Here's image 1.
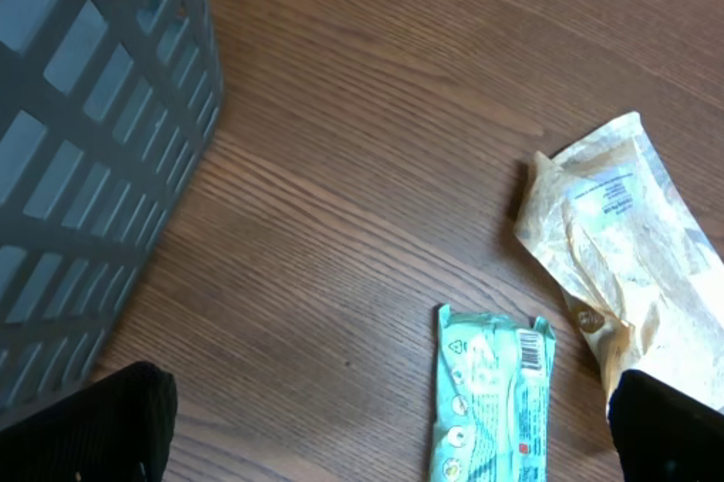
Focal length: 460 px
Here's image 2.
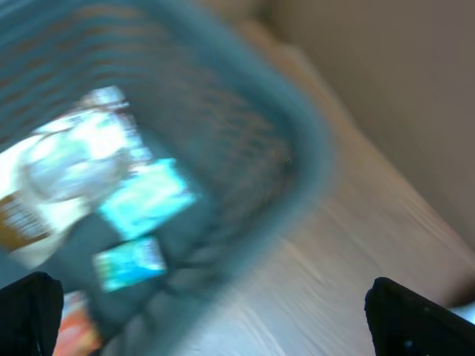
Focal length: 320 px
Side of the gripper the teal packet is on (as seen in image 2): left
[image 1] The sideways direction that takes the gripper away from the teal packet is left.
